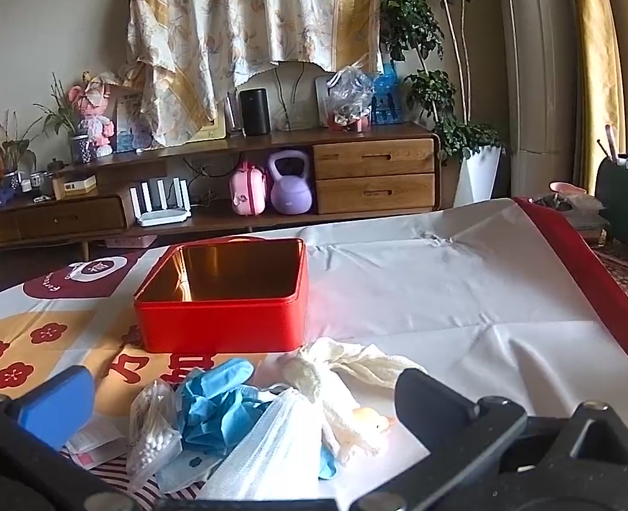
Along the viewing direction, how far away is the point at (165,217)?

The depth is 205.0cm.

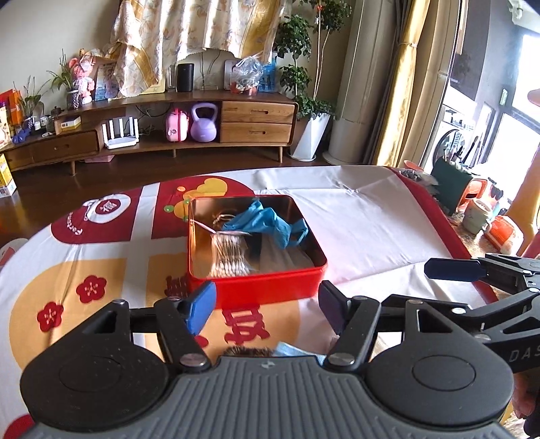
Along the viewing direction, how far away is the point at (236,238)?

The depth is 39.4cm.

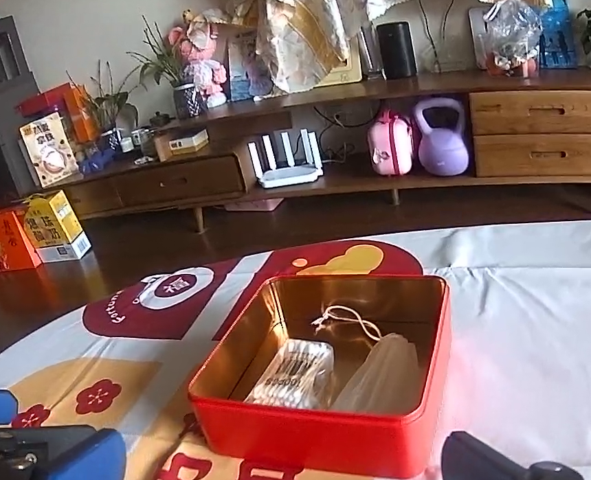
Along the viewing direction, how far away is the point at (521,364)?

The depth is 41.1cm.

